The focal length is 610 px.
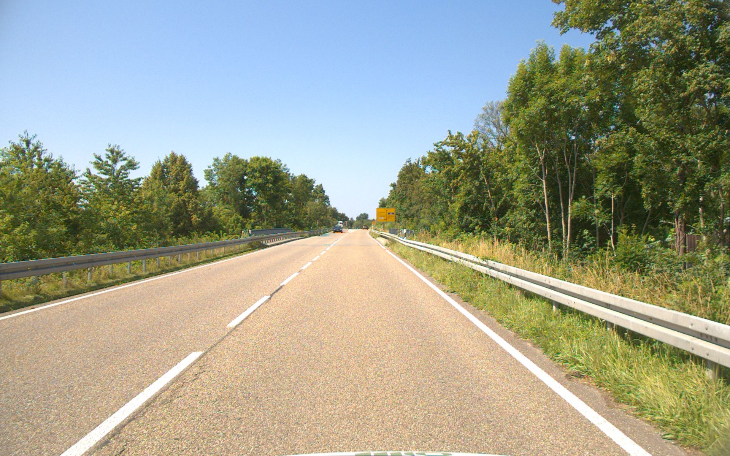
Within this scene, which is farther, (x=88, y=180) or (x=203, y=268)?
(x=88, y=180)

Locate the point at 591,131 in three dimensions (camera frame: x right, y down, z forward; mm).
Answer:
(9494, -3826, 26474)

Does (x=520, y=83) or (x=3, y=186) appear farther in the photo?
(x=520, y=83)

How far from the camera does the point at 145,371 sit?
635cm

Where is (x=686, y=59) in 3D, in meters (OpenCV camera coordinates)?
(6.73, -3.35, 13.09)

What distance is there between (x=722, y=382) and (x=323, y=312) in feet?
22.4

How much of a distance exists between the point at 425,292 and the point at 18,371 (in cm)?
898

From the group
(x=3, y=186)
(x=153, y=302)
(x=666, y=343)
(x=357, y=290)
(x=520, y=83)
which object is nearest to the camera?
(x=666, y=343)

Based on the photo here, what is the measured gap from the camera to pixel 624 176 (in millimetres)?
20482

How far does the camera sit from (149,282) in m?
16.1

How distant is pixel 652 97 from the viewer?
14.0 meters

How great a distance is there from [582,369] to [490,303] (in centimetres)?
445

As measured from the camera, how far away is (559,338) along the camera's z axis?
7260 mm

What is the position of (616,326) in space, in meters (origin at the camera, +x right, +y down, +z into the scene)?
(2.73, 1.08, 6.81)

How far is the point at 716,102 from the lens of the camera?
515 inches

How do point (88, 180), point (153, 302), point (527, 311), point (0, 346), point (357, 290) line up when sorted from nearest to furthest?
point (0, 346), point (527, 311), point (153, 302), point (357, 290), point (88, 180)

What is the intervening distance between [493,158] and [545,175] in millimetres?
6082

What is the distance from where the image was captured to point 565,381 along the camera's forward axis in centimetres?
607

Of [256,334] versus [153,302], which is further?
[153,302]

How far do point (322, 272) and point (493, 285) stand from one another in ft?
27.6

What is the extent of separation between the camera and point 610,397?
213 inches

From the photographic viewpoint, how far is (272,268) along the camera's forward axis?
2141cm

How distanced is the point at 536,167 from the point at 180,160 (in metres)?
50.2
